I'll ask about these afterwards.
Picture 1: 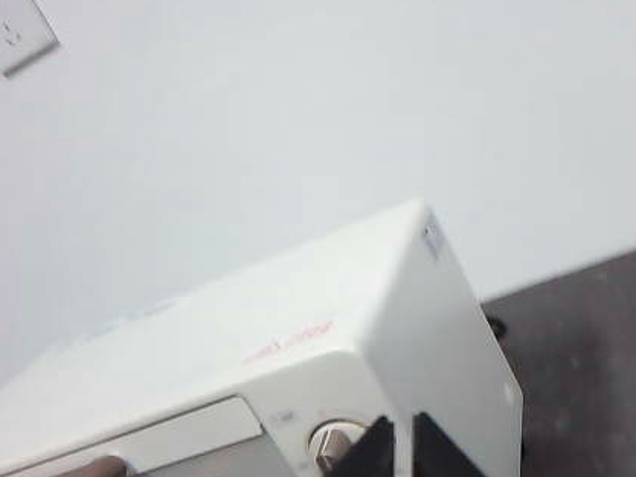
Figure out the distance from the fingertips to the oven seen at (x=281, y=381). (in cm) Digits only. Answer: 19.0
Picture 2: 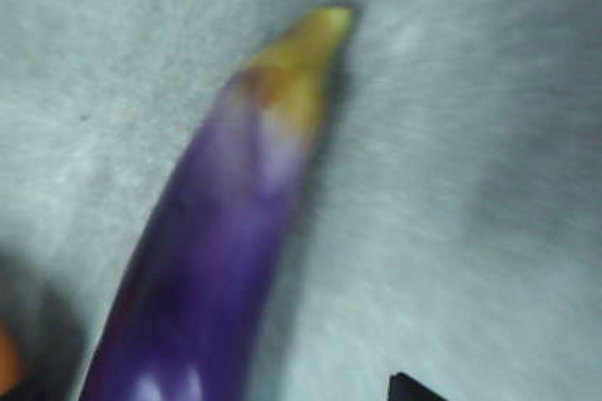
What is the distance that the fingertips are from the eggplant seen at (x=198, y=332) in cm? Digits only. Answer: 2.3
